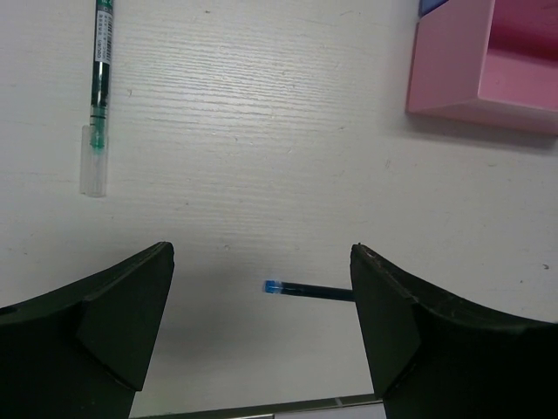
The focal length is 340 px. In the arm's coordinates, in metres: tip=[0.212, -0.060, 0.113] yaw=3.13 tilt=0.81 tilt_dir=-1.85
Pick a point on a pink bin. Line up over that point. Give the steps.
Pink bin: at (493, 69)
Going straight down, the gripper lands at: (228, 220)
Offset right in the picture ≈ 0.218 m
Offset up in the picture ≈ 0.120 m
Picture right, in the arm's axes = (cos(yaw), sin(yaw)) = (cos(3.13), sin(3.13)) = (-1.000, 0.012)
Picture up, in the arm's axes = (-sin(yaw), cos(yaw)) = (-0.012, -1.000)
Move = offset right · picture right + offset up · picture up = 0.218 · (-1.000, 0.012) + 0.120 · (-0.012, -1.000) = (-0.219, -0.117) m
Goal = tip + move = (0.212, -0.060) + (-0.219, -0.117) = (-0.007, -0.177) m
Length of the move = √((-0.219)² + (-0.117)²) = 0.248 m
Already lined up (within 0.02 m)? 0.248 ≥ 0.02, so no
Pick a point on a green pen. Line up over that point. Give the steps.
Green pen: at (93, 133)
Going straight down, the gripper lands at: (228, 220)
Offset right in the picture ≈ -0.086 m
Offset up in the picture ≈ 0.060 m
Picture right, in the arm's axes = (cos(yaw), sin(yaw)) = (cos(3.13), sin(3.13)) = (-1.000, 0.012)
Picture up, in the arm's axes = (-sin(yaw), cos(yaw)) = (-0.012, -1.000)
Move = offset right · picture right + offset up · picture up = -0.086 · (-1.000, 0.012) + 0.060 · (-0.012, -1.000) = (0.085, -0.061) m
Goal = tip + move = (0.212, -0.060) + (0.085, -0.061) = (0.297, -0.121) m
Length of the move = √(0.085² + (-0.061)²) = 0.105 m
Already lined up (within 0.02 m)? 0.105 ≥ 0.02, so no
